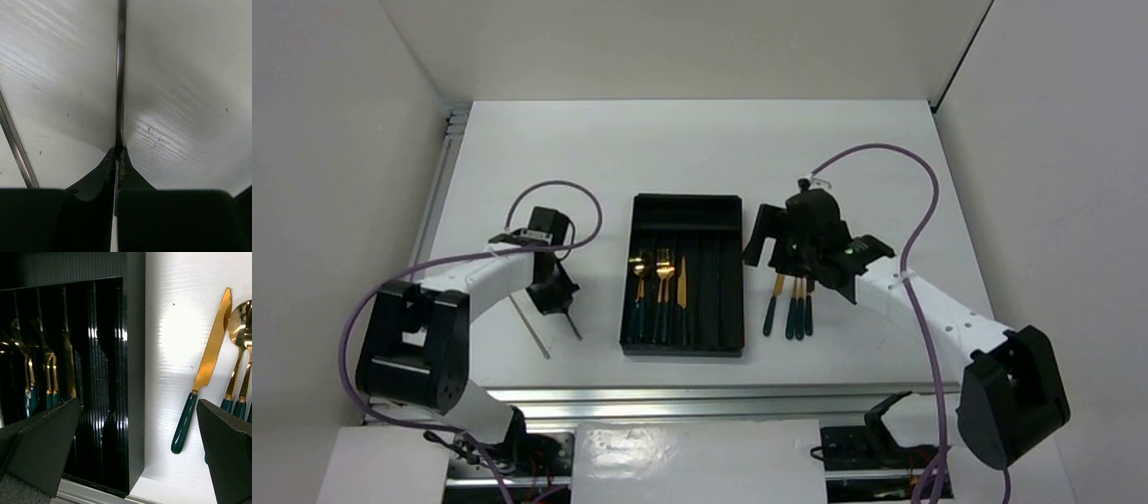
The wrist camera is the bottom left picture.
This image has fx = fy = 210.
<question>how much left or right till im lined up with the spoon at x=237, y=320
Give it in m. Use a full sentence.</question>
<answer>The side offset from the fingertips to the spoon at x=237, y=320 works out to 0.096 m to the right.</answer>
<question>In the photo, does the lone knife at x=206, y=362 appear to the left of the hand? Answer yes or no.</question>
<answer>No.</answer>
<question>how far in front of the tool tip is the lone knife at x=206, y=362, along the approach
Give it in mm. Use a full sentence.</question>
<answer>Ignoring sideways offset, the lone knife at x=206, y=362 is ahead of the fingertips along the gripper's axis by 78 mm.</answer>
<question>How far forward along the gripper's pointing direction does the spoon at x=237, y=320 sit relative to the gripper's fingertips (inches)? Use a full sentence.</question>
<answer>Along the tool axis, the spoon at x=237, y=320 sits beyond the tool tip by 3.6 in.</answer>
